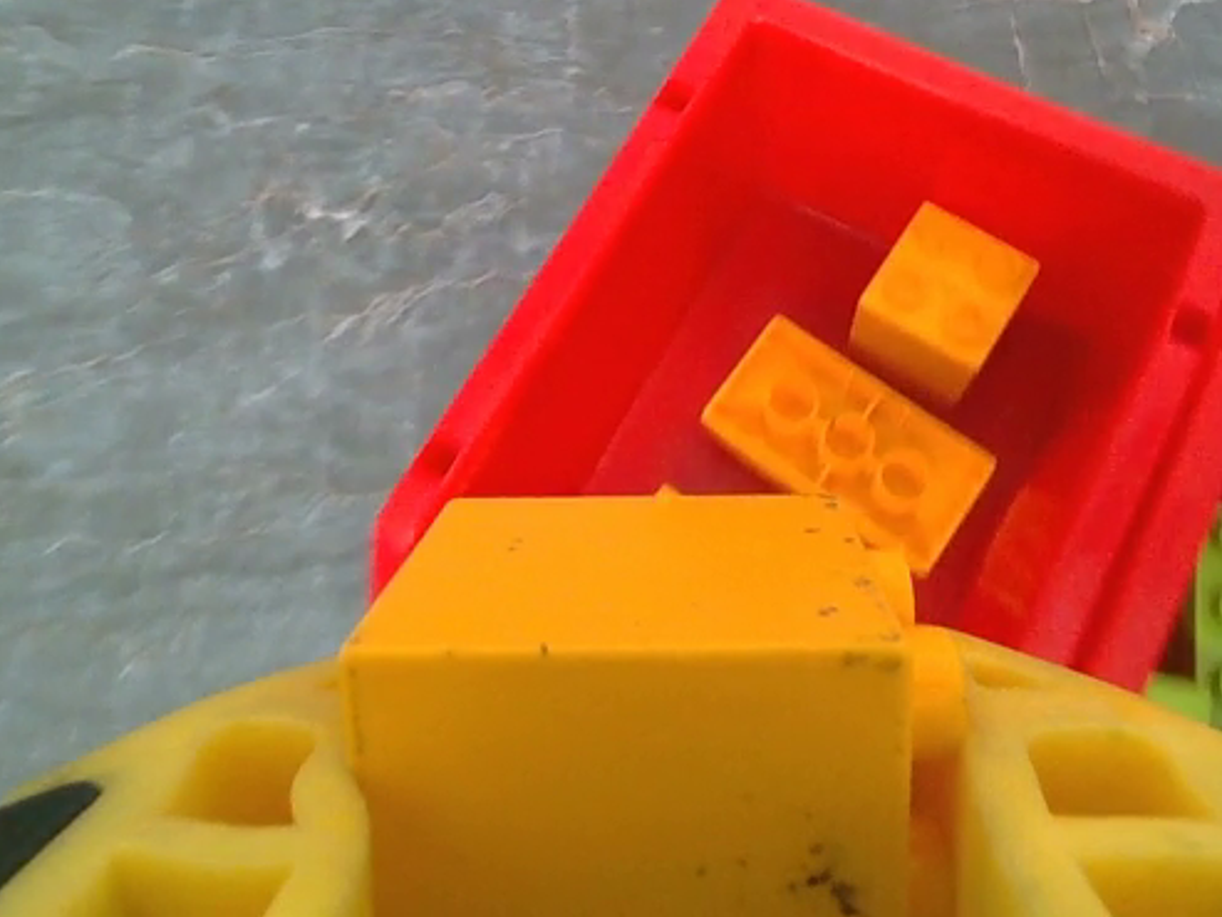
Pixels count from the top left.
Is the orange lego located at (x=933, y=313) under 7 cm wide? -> yes
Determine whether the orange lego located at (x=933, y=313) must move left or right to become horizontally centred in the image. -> left
